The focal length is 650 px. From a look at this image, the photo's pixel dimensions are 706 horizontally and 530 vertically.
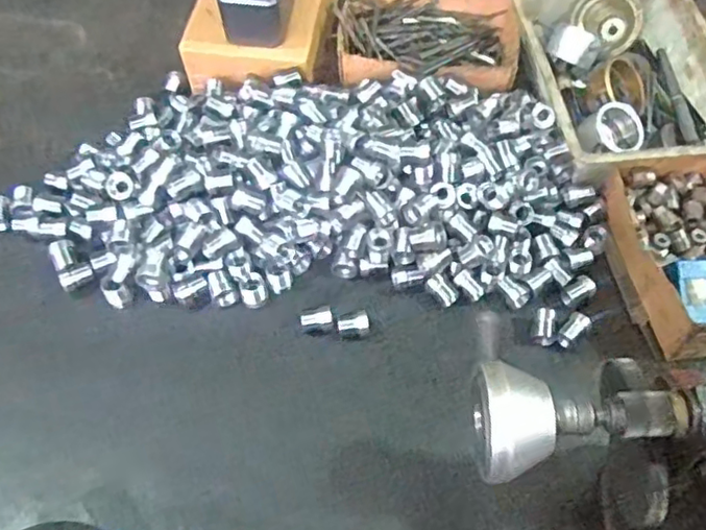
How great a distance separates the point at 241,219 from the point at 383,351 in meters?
0.15

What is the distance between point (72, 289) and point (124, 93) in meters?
0.23

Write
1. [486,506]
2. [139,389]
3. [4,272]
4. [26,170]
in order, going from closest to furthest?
[486,506] < [139,389] < [4,272] < [26,170]

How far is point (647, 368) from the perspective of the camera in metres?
0.47

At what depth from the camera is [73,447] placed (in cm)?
45.8

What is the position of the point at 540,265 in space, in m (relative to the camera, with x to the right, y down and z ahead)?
(0.152, 0.000, 0.514)

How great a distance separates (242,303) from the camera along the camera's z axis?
511 millimetres

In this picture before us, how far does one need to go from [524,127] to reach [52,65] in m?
0.47

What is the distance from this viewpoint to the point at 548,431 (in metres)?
0.28

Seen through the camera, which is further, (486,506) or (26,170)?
(26,170)

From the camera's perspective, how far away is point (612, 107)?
542mm

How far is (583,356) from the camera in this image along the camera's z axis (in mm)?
479

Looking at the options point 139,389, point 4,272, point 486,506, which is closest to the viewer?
point 486,506

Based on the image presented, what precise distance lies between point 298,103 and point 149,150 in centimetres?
12.6

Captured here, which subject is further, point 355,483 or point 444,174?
point 444,174

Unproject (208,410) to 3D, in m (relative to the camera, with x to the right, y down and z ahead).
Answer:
(-0.101, 0.102, 0.467)

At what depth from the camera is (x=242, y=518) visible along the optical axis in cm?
42.3

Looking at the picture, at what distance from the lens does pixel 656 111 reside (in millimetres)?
596

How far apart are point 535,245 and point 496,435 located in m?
0.28

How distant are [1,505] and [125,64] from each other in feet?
1.42

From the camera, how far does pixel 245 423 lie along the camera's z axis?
0.46 m

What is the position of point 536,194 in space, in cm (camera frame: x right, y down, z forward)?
(15.1, -5.8, 52.2)
